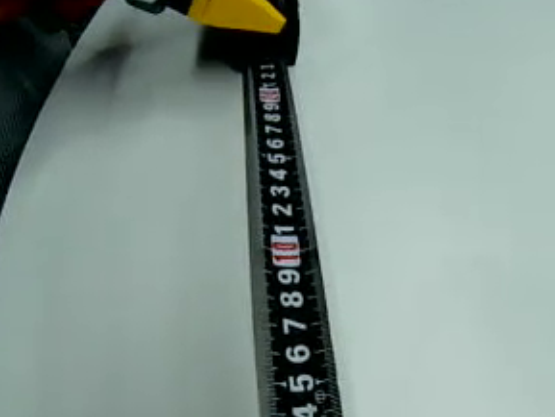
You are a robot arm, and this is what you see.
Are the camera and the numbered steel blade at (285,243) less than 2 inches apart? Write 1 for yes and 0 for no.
0
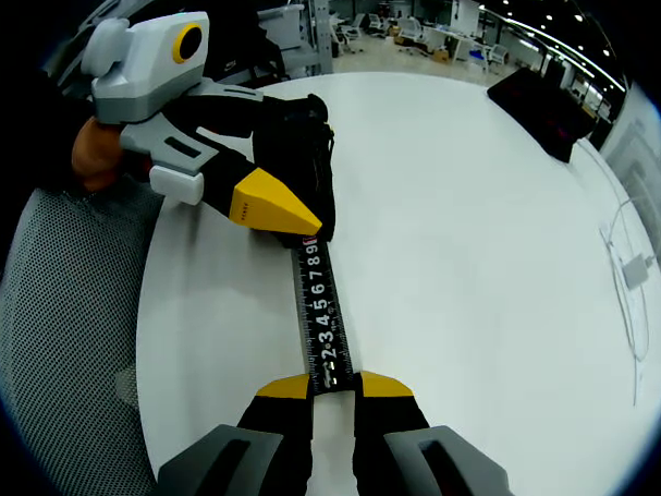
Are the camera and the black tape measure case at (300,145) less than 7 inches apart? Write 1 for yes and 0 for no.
1
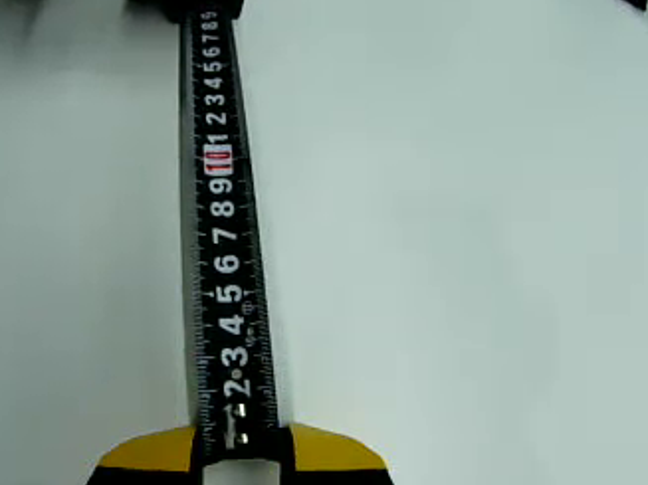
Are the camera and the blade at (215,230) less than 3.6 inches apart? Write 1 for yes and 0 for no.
0
